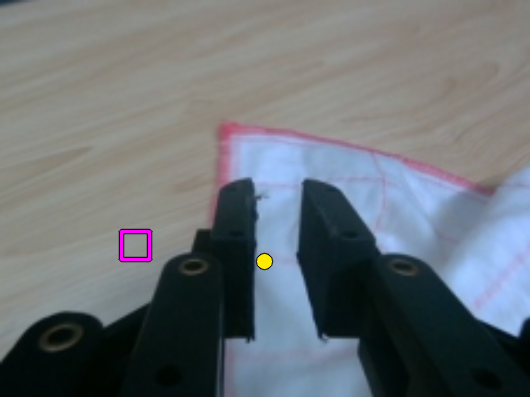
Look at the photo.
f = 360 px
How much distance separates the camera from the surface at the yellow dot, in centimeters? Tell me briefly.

Approximately 18.0 cm.

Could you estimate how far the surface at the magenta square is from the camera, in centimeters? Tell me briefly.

The surface at the magenta square sits about 18.1 cm away.

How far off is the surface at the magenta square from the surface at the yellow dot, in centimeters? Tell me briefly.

Close to 6.7 cm.

